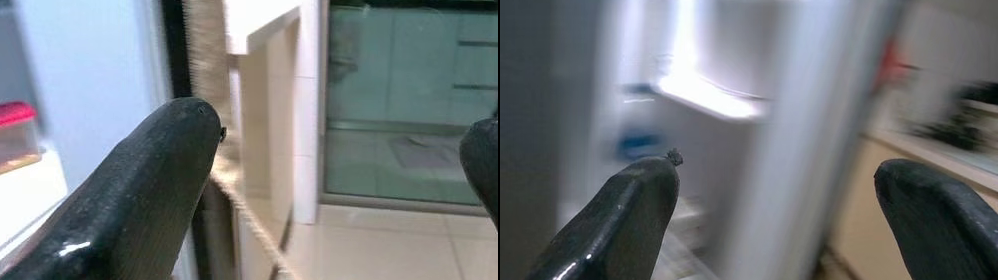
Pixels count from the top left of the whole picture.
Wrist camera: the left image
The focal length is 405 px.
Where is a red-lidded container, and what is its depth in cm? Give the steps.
Position in the image: (11, 134)
Opposite edges: (14, 101), (14, 168)
Size in the image = 168 - 101 = 67 px
Physical size: about 7.9 cm
Distance from the camera = focal length * physical size / size in the image = 405 * 7.9 / 67 = 47.8 cm
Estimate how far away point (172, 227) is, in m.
0.07
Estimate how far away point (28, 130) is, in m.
0.47
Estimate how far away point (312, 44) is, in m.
1.15
